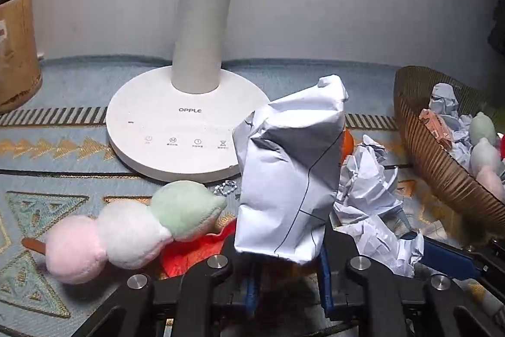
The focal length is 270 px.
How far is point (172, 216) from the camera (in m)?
0.12
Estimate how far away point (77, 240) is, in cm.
9.4
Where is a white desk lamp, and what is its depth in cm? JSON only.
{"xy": [172, 121], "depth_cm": 20.1}
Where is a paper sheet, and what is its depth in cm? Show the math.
Location: (289, 144)
Endpoints: (275, 256), (292, 94)
Size in the image = sqrt((292 - 275)^2 + (256 - 94)^2) = 163 px
True size ≈ 4.8 cm
Distance from the camera = focal length * true size / size in the image = 270 * 4.8 / 163 = 8.0 cm
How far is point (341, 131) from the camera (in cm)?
7.5
